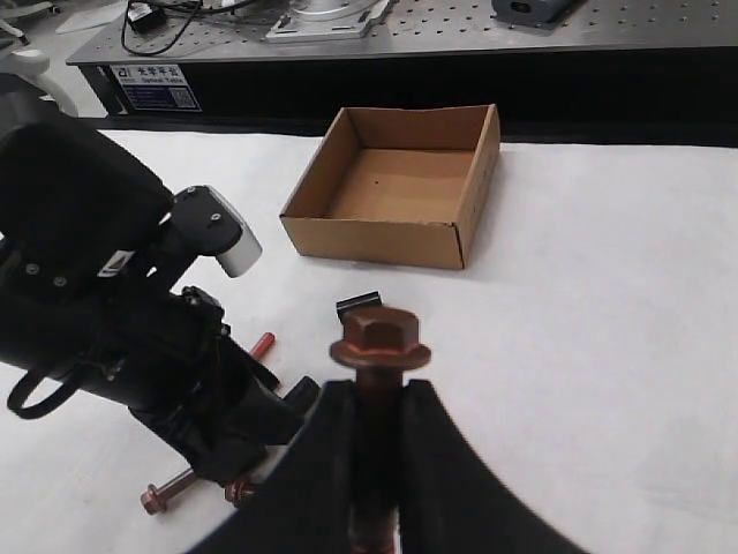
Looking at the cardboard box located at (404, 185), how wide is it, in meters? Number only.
0.154
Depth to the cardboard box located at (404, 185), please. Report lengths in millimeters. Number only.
507
